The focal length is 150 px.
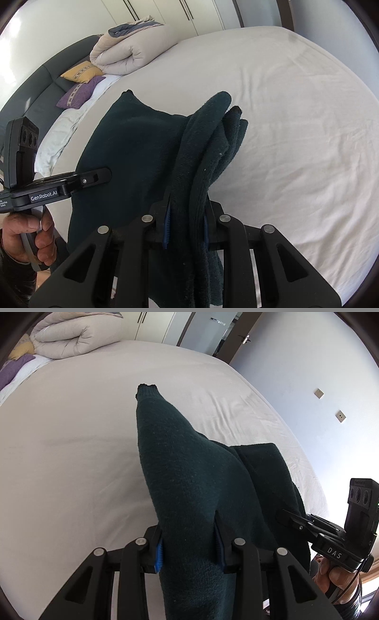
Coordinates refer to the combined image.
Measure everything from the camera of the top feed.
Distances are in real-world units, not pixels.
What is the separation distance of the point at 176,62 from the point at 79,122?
798 mm

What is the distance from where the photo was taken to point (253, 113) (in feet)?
1.010

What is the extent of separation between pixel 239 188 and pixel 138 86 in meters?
0.730

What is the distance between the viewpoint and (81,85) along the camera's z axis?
97.8cm

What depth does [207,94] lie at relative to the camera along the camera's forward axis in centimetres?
41.9

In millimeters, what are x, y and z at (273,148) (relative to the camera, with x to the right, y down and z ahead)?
(176, -5, 241)

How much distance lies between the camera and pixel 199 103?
1.338 feet

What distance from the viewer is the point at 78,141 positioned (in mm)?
672

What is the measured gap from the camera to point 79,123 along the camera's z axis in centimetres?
86.9

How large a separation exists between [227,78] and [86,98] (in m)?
1.118

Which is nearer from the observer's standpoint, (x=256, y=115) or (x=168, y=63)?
(x=256, y=115)

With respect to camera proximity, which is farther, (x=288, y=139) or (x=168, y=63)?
(x=168, y=63)

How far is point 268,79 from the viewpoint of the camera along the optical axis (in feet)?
1.169

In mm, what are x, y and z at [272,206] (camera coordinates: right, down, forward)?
(143, 88, 187)

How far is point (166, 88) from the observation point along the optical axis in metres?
0.550

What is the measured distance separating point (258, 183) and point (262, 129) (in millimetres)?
124

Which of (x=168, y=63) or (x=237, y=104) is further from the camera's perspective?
(x=168, y=63)

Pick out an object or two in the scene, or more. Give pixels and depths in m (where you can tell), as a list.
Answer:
- yellow cushion (80,72): 1.039 m
- pale pillow (61,132): 0.834 m
- purple cushion (80,93): 0.953 m
- headboard (35,94)
